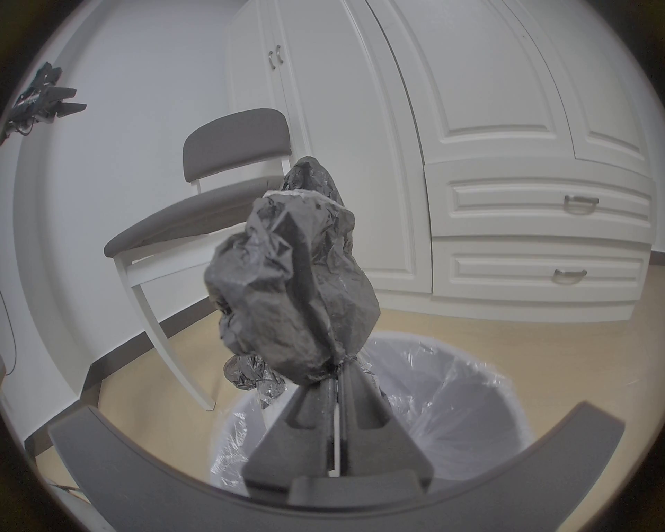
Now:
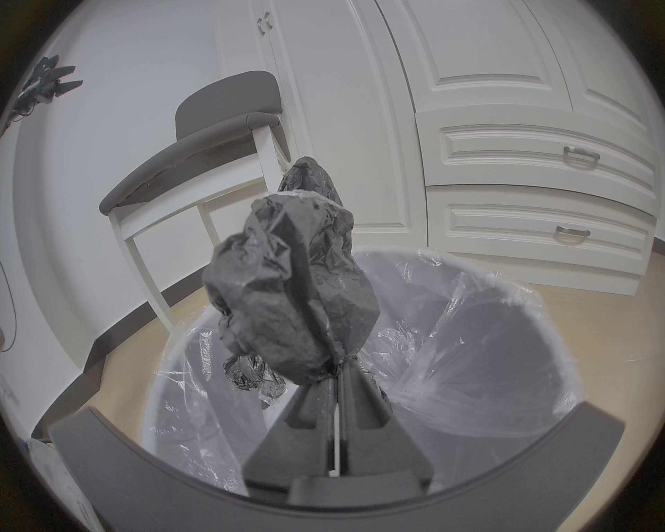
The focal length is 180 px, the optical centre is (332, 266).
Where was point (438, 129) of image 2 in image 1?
[446, 182]
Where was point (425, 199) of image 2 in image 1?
[431, 248]
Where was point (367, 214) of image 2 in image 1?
[374, 260]
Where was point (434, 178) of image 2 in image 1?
[440, 229]
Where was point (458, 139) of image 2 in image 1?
[465, 192]
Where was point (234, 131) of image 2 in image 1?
[254, 194]
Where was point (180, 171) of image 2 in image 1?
[193, 229]
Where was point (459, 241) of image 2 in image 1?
[462, 288]
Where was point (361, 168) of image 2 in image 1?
[369, 215]
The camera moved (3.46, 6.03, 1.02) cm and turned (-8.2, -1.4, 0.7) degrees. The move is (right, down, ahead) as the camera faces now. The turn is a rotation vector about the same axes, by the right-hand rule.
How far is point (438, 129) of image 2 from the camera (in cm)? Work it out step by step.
In image 1: (446, 182)
Lens distortion: too large to triangulate
Depth by eye ~ 31.2 cm
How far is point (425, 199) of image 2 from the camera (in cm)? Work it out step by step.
In image 1: (431, 248)
Lens distortion: too large to triangulate
Depth by eye ~ 42.6 cm
